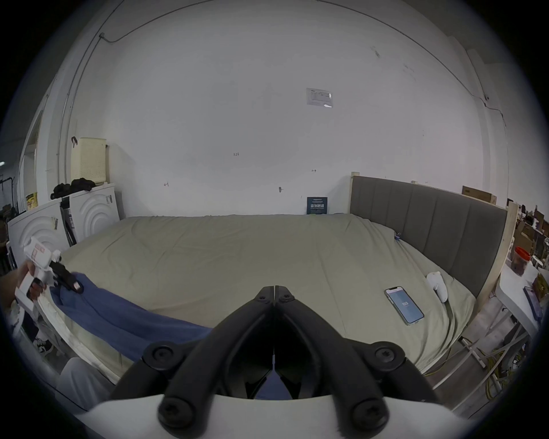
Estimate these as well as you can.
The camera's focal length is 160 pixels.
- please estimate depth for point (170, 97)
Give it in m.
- 0.964 m
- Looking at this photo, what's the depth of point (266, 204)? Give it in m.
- 1.302 m
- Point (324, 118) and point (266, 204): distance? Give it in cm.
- 86.4 cm
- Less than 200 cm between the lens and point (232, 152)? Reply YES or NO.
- YES
